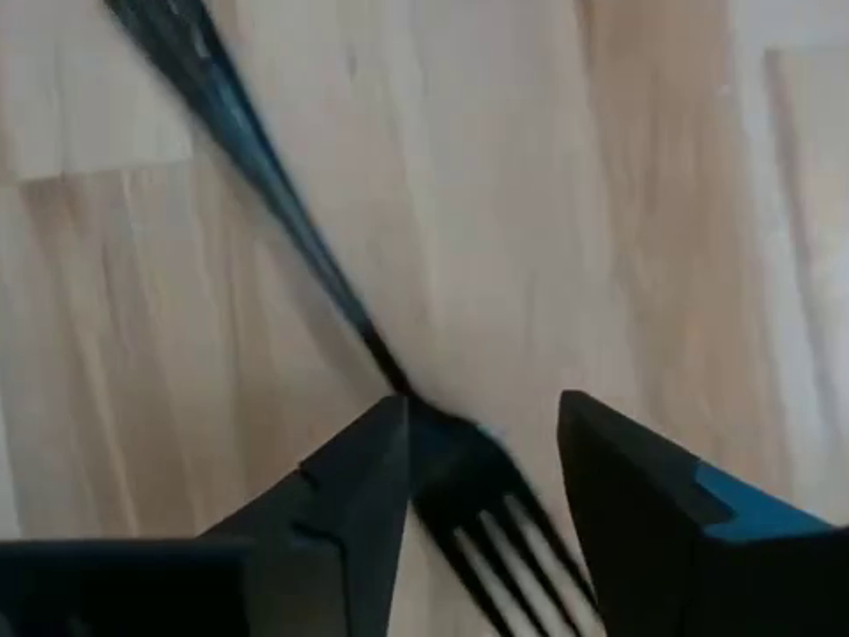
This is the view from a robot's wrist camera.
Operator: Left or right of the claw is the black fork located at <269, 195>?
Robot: Left!
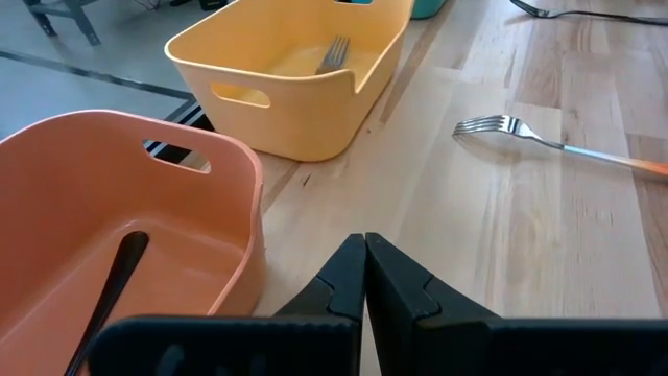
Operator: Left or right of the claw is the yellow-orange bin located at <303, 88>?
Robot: Left!
